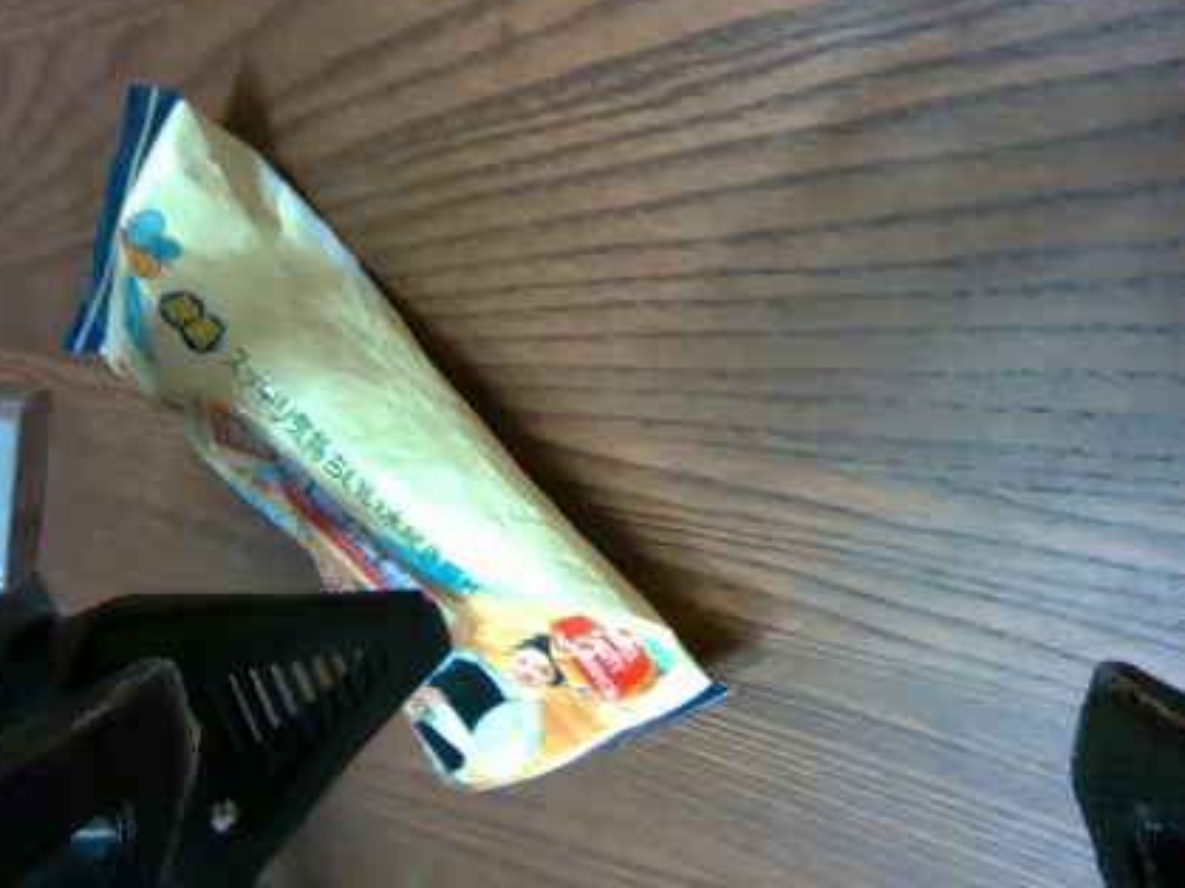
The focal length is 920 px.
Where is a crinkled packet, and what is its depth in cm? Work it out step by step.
Position in the image: (236, 312)
Opposite edges: (110, 187), (599, 744)
Apparent size = √((599 - 110)² + (744 - 187)²) = 741 px
Real size ≈ 20.6 cm
Depth = focal length · real size / apparent size = 920 · 20.6 / 741 = 25.6 cm
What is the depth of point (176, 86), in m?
0.277
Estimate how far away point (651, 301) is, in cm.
21.5
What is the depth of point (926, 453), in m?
0.194
